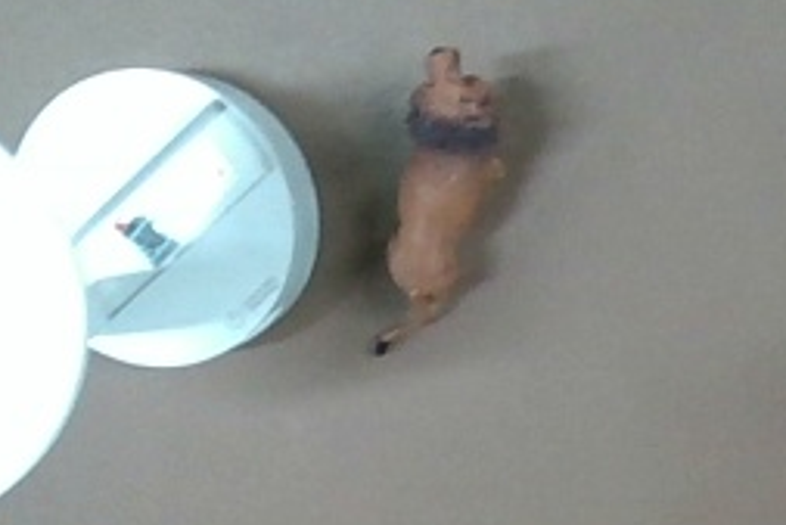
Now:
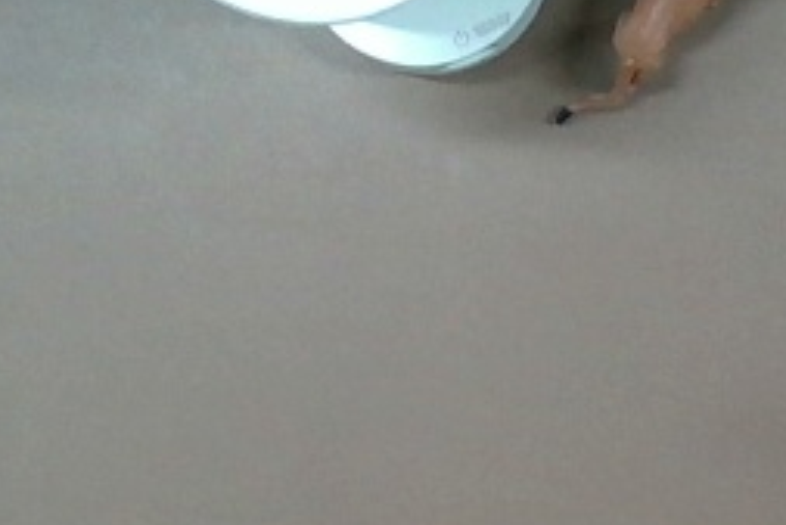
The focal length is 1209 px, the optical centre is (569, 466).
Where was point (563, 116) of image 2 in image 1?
[382, 346]
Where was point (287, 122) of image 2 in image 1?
[111, 437]
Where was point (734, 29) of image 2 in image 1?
[533, 192]
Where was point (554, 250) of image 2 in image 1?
[426, 480]
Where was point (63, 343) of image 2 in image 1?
out of view
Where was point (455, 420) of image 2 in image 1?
out of view
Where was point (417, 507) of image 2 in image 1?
out of view
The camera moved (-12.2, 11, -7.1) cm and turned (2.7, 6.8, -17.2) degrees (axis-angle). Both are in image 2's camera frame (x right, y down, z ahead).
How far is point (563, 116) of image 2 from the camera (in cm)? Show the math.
In image 1: (382, 346)
Lens distortion: small
With the camera's turn undone = (382, 346) rotated by (-2.7, -6.8, 17.2) degrees = (272, 328)
Shift in x = 272 - 563 = -291 px
Pixels from centre = 272 - 569 = -297 px
Depth = (focal length * move right - pixels from centre * move ahead) / shift = (1209 * (-12.2) - (-297) * (-7.1)) / (-291) = (-14749.8 - 2108.7) / (-291) = -16858.5 / (-291) = 57.9 cm
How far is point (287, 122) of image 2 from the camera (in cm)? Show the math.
In image 1: (111, 437)
Lens distortion: small
With the camera's turn undone = (111, 437) rotated by (-2.7, -6.8, 17.2) degrees = (-35, 330)
Shift in x = -35 - 287 = -322 px
Pixels from centre = -35 - 569 = -604 px
Depth = (focal length * move right - pixels from centre * move ahead) / shift = (1209 * (-12.2) - (-604) * (-7.1)) / (-322) = (-14749.8 - 4288.4) / (-322) = -19038.2 / (-322) = 59.1 cm
